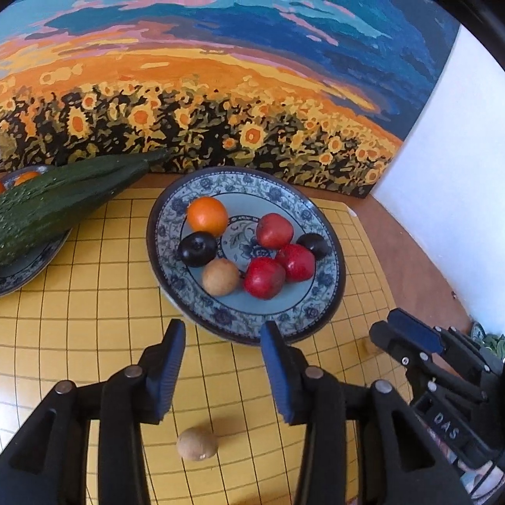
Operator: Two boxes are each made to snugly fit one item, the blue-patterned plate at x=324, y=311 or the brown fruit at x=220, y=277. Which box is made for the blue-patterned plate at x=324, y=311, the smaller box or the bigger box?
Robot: the bigger box
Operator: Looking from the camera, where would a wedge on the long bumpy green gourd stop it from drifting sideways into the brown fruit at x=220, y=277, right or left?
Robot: right
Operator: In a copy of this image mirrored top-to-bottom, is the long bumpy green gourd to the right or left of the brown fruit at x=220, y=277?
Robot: left
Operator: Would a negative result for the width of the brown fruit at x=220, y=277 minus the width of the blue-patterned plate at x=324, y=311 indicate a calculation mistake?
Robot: no
